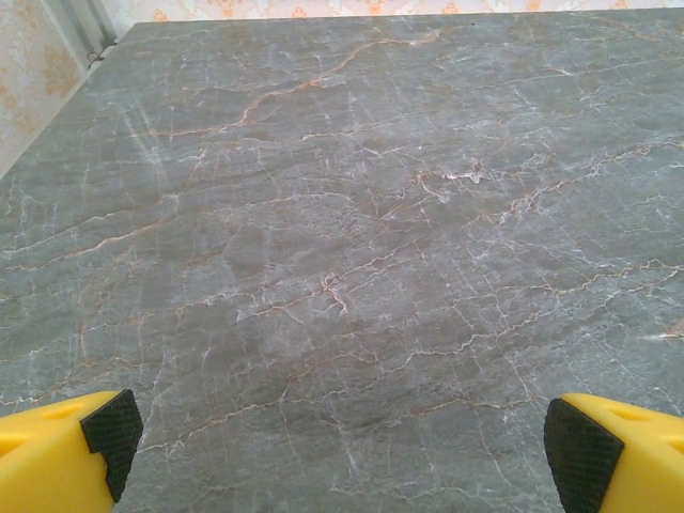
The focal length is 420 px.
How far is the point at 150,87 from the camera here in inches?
12.96

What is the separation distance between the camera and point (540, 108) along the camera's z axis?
0.28m

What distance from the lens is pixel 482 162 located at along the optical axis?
0.25 metres

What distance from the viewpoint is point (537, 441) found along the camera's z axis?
15.3 cm

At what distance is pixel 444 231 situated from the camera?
0.22 metres

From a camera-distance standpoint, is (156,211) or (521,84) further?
(521,84)

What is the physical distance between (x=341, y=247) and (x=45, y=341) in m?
0.15

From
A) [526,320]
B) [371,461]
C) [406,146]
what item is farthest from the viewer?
[406,146]

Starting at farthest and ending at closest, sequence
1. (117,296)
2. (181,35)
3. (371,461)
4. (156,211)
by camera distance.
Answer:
(181,35) > (156,211) > (117,296) > (371,461)

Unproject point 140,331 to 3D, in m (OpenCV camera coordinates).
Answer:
(-0.090, 0.034, 0.193)

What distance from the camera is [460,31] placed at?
1.153 feet

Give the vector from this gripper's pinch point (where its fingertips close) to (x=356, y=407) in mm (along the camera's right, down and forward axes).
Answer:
(7, 24, 71)

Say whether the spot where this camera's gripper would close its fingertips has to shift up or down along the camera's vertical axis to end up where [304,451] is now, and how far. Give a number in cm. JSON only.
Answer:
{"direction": "down", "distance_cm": 3.8}

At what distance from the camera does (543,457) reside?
15.0cm

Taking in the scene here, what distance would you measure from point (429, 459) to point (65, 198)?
24.8 centimetres

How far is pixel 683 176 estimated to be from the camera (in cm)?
23.0

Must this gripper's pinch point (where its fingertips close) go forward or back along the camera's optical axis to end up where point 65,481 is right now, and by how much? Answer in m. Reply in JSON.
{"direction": "back", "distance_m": 0.022}

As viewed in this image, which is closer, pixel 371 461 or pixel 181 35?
pixel 371 461

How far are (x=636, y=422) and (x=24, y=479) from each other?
10.0 centimetres

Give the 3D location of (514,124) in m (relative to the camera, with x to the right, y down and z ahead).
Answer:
(0.114, -0.085, 0.268)

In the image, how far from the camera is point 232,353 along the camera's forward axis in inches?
7.21

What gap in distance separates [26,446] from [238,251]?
15.5 cm

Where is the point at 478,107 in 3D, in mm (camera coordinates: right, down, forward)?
(95, -101, 282)

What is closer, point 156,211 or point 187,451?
point 187,451

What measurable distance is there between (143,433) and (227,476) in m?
0.04

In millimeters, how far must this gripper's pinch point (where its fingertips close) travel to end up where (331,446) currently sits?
73

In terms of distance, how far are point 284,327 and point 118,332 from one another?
78 mm
